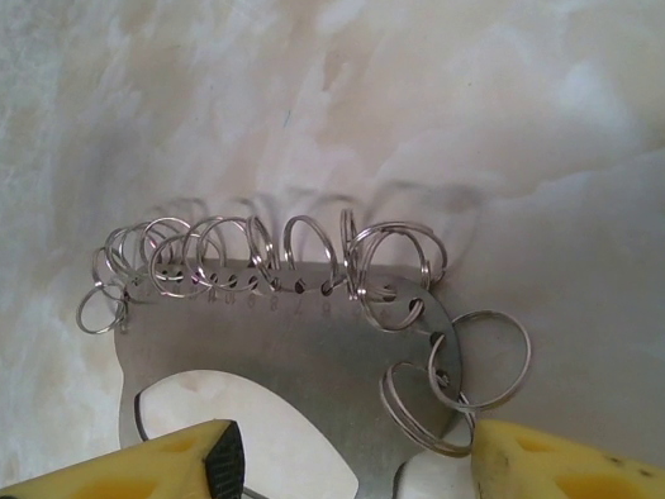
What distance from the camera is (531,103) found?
112mm

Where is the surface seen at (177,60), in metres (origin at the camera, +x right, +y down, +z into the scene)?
(-0.068, -0.083, 0.223)

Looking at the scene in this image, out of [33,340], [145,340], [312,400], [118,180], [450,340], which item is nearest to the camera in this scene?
[450,340]

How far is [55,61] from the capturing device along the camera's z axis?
0.33m

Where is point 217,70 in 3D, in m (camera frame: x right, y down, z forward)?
(-0.046, -0.071, 0.200)

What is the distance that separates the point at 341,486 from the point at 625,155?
0.326 ft

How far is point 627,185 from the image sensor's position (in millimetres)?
95

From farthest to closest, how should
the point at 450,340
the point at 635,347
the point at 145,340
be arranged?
the point at 145,340, the point at 450,340, the point at 635,347

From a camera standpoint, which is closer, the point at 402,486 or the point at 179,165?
the point at 402,486

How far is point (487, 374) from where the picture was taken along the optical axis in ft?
0.35

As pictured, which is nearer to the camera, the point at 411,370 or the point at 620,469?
the point at 620,469

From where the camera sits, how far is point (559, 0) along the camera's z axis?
0.11 metres

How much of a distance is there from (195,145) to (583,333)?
157mm

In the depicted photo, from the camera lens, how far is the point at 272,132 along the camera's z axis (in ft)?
0.56

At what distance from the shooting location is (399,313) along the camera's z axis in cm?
12.2

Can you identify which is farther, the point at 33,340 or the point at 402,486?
the point at 33,340

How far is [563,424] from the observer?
0.09 metres

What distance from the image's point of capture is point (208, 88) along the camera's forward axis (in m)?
0.20

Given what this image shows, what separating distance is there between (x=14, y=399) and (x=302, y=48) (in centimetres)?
22.8

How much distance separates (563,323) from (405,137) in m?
0.06

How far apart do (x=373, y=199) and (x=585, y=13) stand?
6.6 cm

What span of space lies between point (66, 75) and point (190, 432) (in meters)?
0.30

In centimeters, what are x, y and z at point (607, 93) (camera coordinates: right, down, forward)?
(5.7, -3.3, 10.1)
